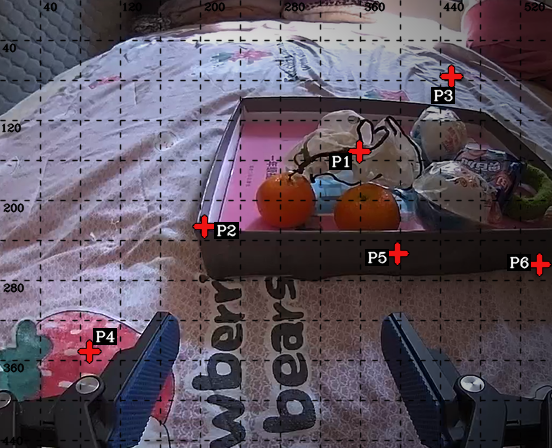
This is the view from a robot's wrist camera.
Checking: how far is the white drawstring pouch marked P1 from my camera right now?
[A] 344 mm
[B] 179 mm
B
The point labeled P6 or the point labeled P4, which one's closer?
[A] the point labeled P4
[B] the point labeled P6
A
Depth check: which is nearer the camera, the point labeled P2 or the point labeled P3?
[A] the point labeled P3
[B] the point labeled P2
B
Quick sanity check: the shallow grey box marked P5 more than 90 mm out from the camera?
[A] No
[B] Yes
B
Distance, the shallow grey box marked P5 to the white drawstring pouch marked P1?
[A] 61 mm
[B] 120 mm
A
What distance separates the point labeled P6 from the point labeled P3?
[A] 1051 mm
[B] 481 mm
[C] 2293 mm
B
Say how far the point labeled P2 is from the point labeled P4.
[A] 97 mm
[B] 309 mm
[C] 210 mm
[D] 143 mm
A
